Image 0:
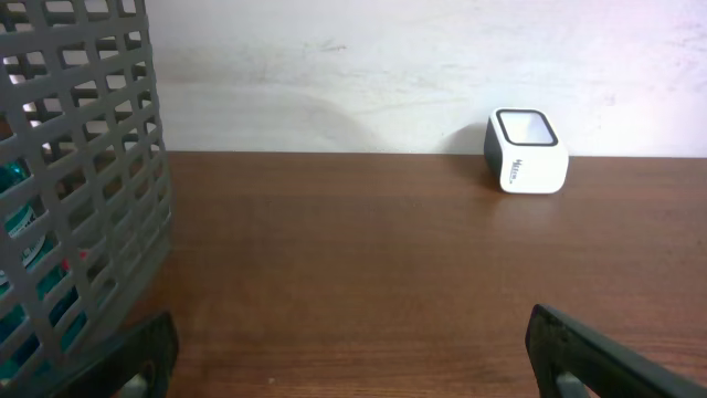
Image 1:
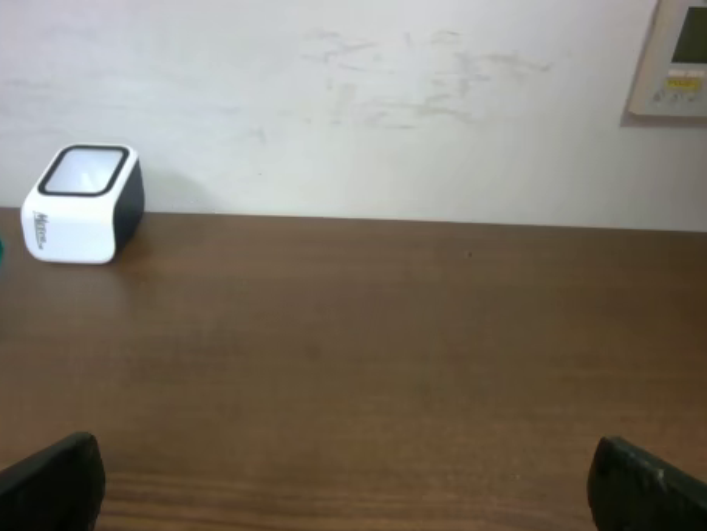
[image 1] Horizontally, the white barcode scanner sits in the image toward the left.
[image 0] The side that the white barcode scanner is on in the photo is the right.
